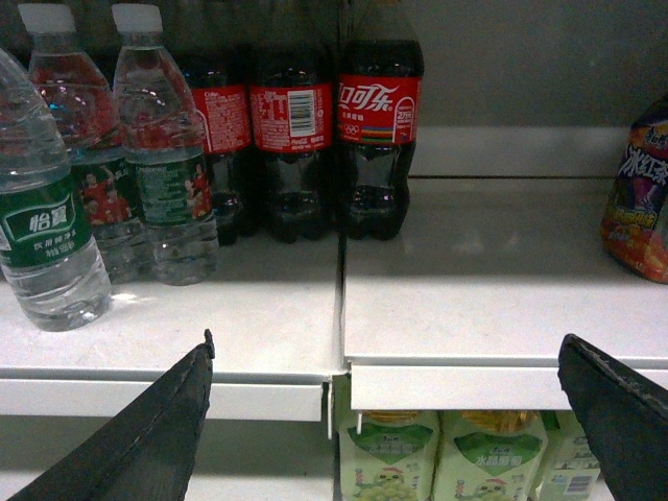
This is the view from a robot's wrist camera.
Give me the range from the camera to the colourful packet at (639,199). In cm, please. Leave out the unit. 36.5
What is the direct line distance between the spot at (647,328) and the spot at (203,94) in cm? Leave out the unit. 40.7
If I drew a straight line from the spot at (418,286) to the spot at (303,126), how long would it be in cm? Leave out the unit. 17.7
